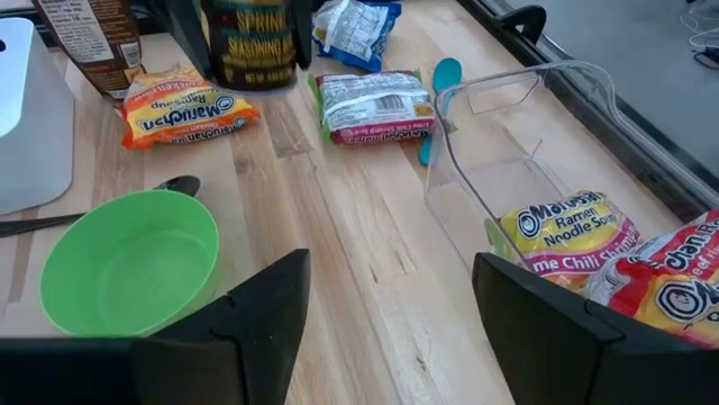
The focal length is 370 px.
Could you tell me the side and height adjustment to line the gripper up with the green bowl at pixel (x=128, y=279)?
Answer:
Left by 7.9 in / down by 4.2 in
Would moving the gripper 3 in in its pointing direction leave it still before the green bowl? Reply YES or NO.
Answer:
YES
